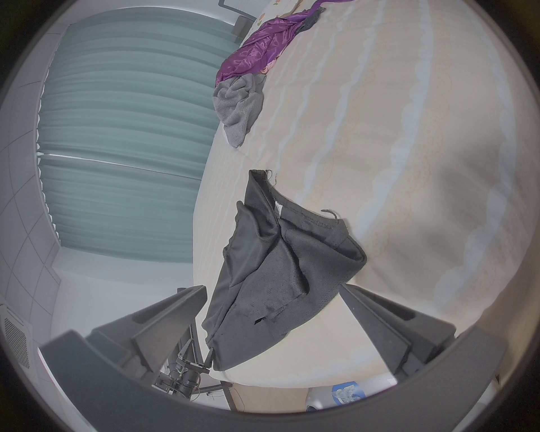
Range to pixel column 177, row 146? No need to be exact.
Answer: Approximately 129 cm.
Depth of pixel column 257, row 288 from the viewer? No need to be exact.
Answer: Approximately 19 cm.
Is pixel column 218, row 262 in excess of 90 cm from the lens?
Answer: No.
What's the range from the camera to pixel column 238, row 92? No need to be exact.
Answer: Approximately 29 cm.
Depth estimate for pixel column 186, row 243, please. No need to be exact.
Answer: Approximately 210 cm.
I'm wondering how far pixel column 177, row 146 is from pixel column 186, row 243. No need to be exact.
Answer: Approximately 146 cm.
